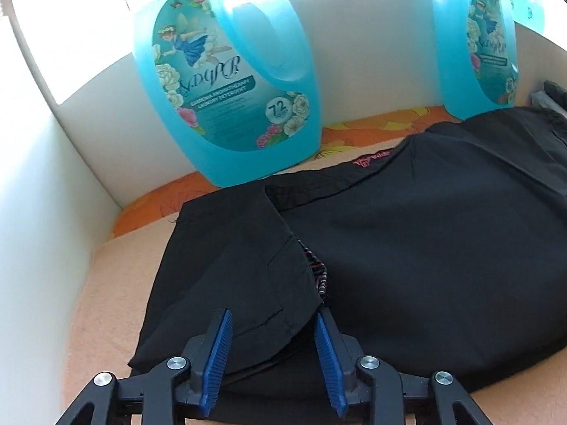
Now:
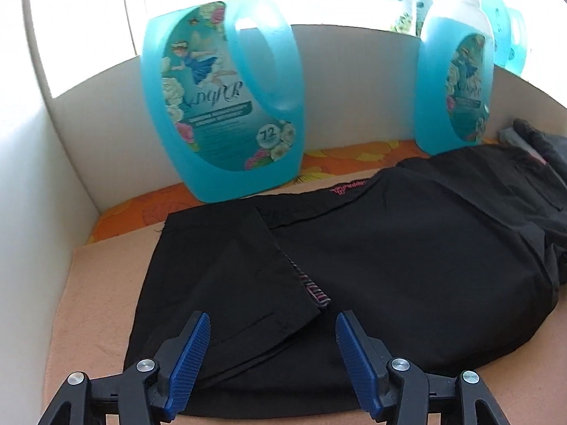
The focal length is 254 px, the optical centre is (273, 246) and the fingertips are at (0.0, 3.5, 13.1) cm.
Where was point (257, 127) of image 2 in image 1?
[265, 102]
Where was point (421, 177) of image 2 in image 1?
[452, 141]
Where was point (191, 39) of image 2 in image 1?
[178, 22]
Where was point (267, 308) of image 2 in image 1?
[278, 302]
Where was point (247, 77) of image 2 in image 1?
[245, 51]
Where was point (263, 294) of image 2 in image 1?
[274, 286]
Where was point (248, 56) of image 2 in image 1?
[244, 31]
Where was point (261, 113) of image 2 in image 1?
[267, 86]
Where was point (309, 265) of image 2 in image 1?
[328, 248]
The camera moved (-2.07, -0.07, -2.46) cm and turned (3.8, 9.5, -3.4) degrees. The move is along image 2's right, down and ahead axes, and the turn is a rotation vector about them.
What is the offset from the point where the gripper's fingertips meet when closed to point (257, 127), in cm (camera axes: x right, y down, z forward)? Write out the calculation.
Match in image 1: (265, 102)
Lens distortion: significant, but it mostly cancels in the depth
With the camera's turn undone = (265, 102) rotated by (-3.8, -9.5, 3.4) degrees = (231, 120)
Disparity in x = 231 - 257 = -26 px
Pixels from centre = 231 - 273 = -42 px
Depth = (focal length · move right - pixels from centre · move ahead) / disparity = (254 · (-2.07) - (-42) · (-2.46)) / (-26) = (-525.78 - 103.32) / (-26) = -629.1 / (-26) = 24.2 cm
Right of the camera ≈ -1.6 cm
Down from the camera ≈ -12.3 cm
Offset = (right, down, depth) - fingertips = (-1.6, -12.3, 24.2) - (0.0, 3.5, 13.1) = (-1.6, -15.8, 11.1) cm
Between the fingers? no
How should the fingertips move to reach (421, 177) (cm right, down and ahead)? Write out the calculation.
Match in image 1: (452, 141)
Lens distortion: too large to triangulate
Depth by eye ≈ 23.8 cm
Right of the camera ≈ 16.3 cm
Down from the camera ≈ -7.5 cm
Offset = (right, down, depth) - fingertips = (16.3, -7.5, 23.8) - (0.0, 3.5, 13.1) = (16.3, -11.0, 10.7) cm
Between the fingers? no
